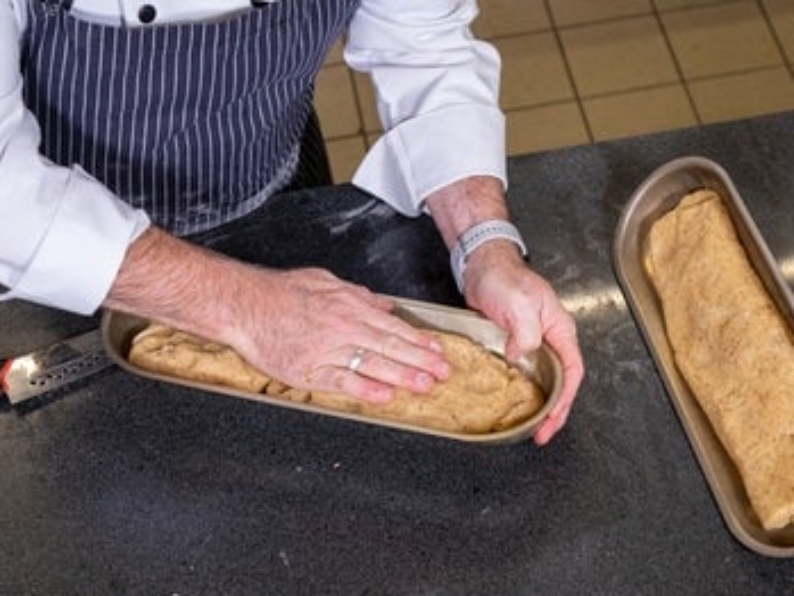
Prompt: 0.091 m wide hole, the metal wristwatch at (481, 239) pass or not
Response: yes

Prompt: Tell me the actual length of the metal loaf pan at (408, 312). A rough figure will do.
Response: 0.30 m

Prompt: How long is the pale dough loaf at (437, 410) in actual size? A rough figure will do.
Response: 0.27 m

